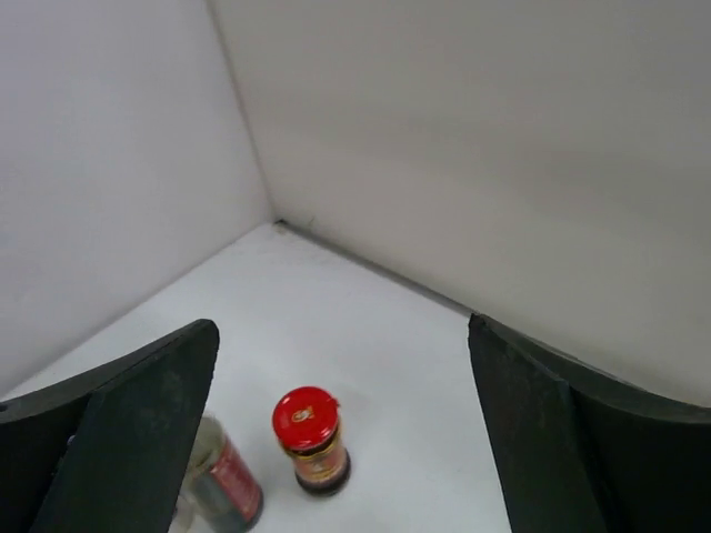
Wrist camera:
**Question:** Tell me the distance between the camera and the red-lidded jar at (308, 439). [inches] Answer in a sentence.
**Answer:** Relative to the camera, the red-lidded jar at (308, 439) sits at a depth of 16 inches.

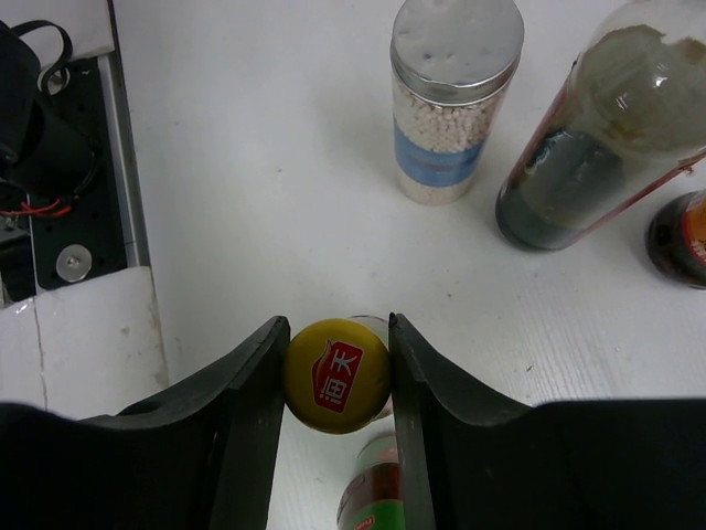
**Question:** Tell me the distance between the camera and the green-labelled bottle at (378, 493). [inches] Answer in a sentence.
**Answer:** Relative to the camera, the green-labelled bottle at (378, 493) sits at a depth of 8 inches.

